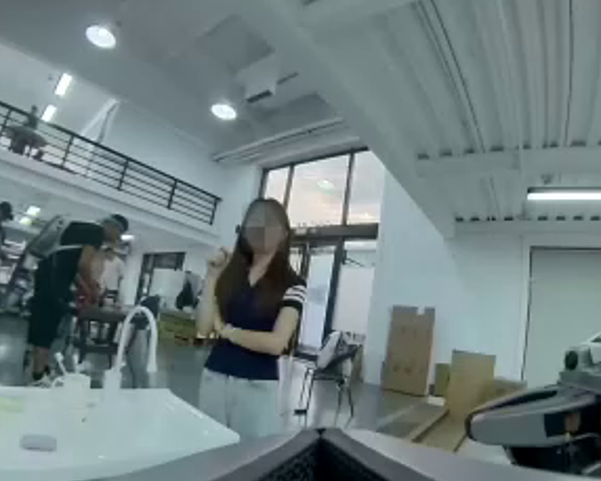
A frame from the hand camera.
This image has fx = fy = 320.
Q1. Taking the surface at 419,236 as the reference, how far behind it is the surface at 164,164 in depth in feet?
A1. approx. 7.9 feet

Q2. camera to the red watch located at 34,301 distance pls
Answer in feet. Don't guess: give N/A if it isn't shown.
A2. N/A

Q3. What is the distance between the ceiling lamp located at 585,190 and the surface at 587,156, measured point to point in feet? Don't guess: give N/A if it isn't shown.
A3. approx. 1.1 feet

